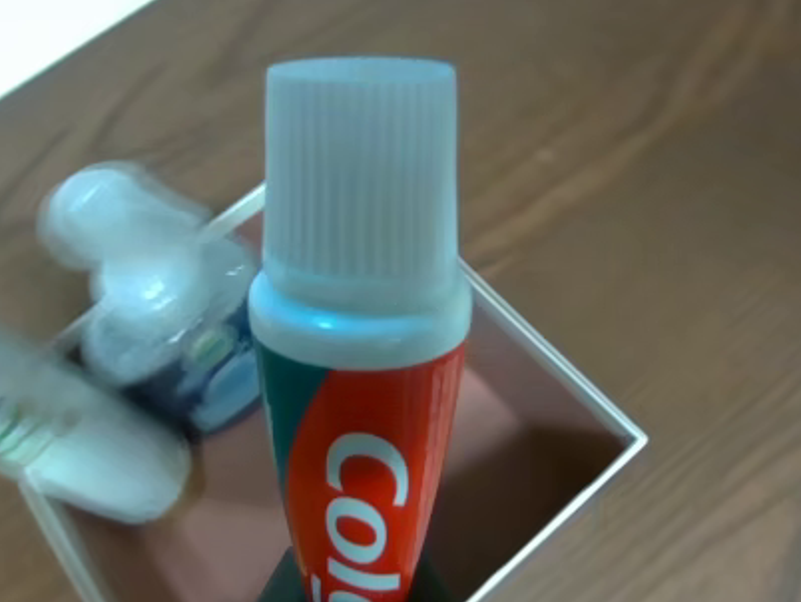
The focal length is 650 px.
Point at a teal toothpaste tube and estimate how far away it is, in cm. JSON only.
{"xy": [361, 286], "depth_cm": 5.8}
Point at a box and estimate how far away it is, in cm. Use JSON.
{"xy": [170, 577], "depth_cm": 32.0}
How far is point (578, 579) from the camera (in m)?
0.297
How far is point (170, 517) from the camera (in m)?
0.331
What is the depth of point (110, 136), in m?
0.447
